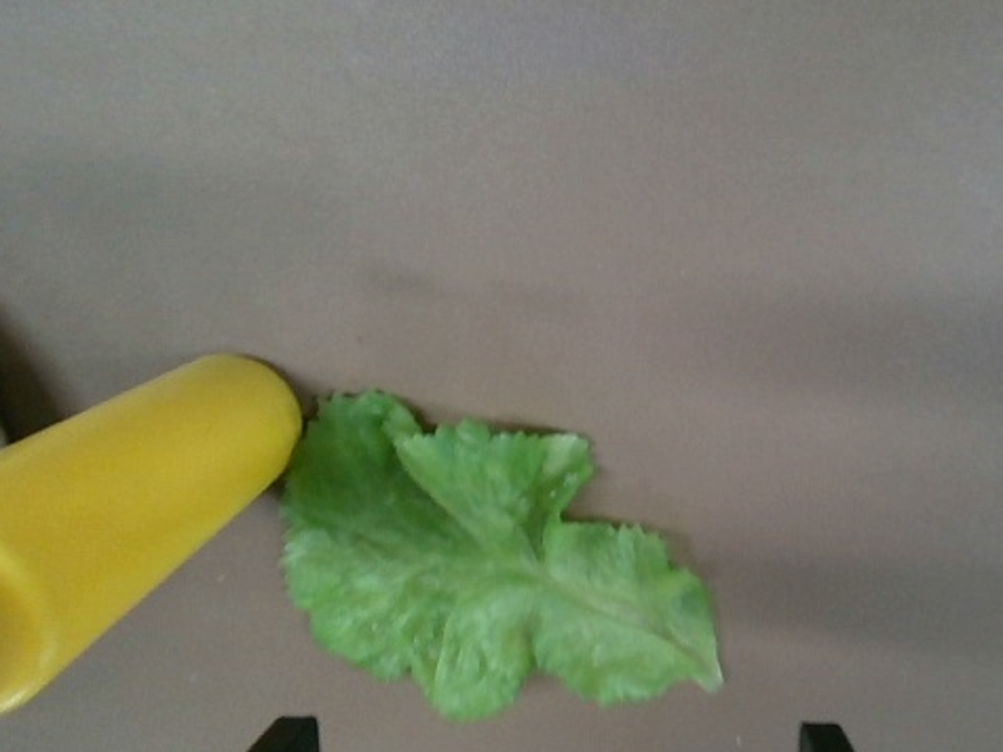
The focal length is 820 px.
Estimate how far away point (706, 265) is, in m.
0.26
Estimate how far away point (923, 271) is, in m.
0.26
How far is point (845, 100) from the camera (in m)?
0.25
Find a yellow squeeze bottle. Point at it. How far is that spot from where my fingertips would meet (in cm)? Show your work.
Where the fingertips would meet: at (566, 740), depth ≈ 16.4 cm
Yellow squeeze bottle: at (62, 529), depth ≈ 16.8 cm
Forward = object depth - fingertip depth = 16.8 - 16.4 = 0.4 cm
Right of the fingertips ≈ -10.5 cm
Down from the fingertips ≈ -4.2 cm
Straight-line distance = √(forward² + right² + down²) = √(0.4² + (-10.5)² + (-4.2)²) = 11.3 cm
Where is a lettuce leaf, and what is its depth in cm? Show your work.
Position in the image: (438, 567)
Edges: (285, 525), (712, 621)
Size in pixels = √((712 - 285)² + (621 - 525)²) = 438 px
Physical size ≈ 15.8 cm
Distance from the camera = focal length · physical size / size in pixels = 820 · 15.8 / 438 = 29.6 cm
